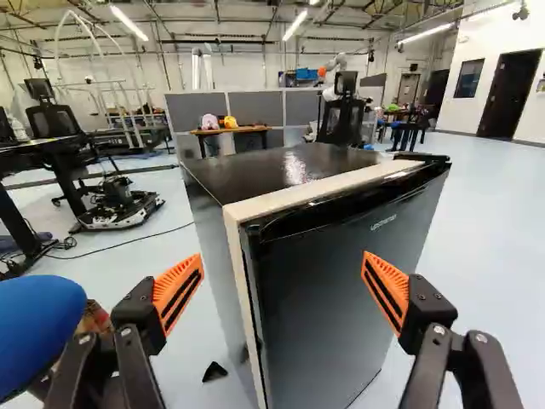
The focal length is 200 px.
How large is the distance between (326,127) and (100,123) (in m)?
6.832

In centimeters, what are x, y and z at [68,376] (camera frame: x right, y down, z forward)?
(-9.1, 7.0, 8.2)

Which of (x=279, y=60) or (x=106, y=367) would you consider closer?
(x=106, y=367)

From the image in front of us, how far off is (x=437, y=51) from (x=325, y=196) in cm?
993.1

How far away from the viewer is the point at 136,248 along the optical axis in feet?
4.959

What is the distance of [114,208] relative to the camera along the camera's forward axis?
1.770 meters

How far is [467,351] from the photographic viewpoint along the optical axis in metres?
0.097

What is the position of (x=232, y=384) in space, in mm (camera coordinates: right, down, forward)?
(-176, 623, 728)

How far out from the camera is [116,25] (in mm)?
4728

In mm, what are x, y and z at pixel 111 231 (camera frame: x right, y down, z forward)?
(-1478, 159, 1753)

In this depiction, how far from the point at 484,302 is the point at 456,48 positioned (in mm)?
8099

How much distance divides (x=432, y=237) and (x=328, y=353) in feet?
4.995

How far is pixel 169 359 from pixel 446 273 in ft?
4.889

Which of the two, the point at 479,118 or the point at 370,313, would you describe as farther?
the point at 479,118

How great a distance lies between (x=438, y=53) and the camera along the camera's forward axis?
262.61 inches

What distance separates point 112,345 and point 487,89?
8134 millimetres

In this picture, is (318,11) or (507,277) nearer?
(507,277)

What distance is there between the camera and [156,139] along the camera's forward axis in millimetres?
4768

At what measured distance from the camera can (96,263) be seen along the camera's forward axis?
4.499 feet

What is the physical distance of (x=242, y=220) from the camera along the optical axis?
224 mm

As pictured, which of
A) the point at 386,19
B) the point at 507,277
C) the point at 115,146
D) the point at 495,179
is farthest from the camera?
the point at 386,19

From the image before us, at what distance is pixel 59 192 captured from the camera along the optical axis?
109.90 inches

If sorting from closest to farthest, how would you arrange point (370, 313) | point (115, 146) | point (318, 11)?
point (370, 313)
point (115, 146)
point (318, 11)
